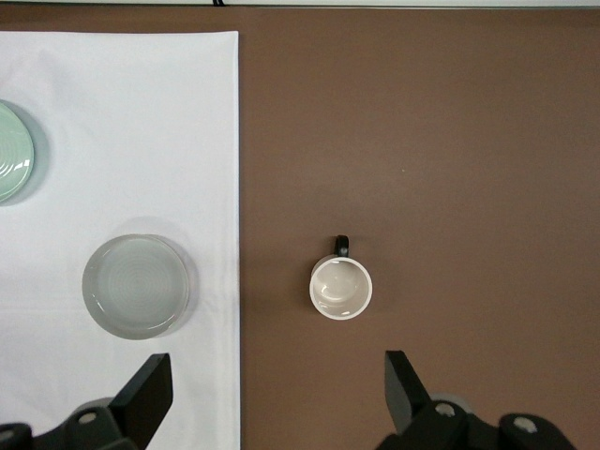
Is the plate seen at [134, 285] more than 10 centimetres in width? Answer: Yes.
Estimate depth: the cup seen at [340, 281]. Answer: 62.7 centimetres.
